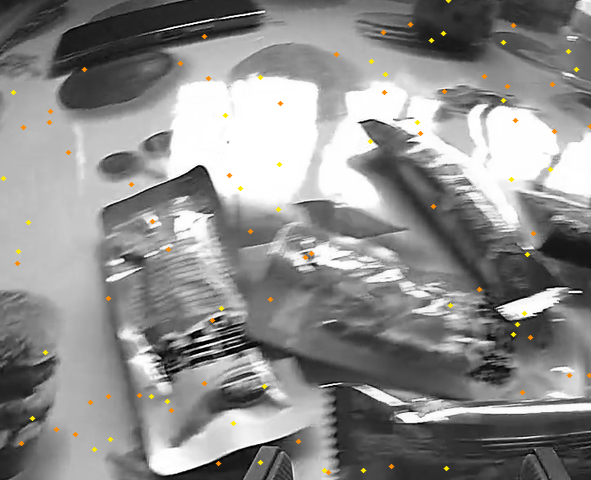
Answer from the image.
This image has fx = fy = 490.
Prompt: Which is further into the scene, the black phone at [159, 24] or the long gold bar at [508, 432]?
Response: The black phone.

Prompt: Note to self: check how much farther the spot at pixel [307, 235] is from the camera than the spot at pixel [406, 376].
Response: 36 millimetres.

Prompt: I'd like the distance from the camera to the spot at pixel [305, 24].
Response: 363 millimetres.

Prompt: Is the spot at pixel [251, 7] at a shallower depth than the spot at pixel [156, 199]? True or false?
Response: False.

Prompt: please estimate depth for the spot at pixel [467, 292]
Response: 173 millimetres.

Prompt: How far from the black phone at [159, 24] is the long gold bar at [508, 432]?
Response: 360 millimetres.

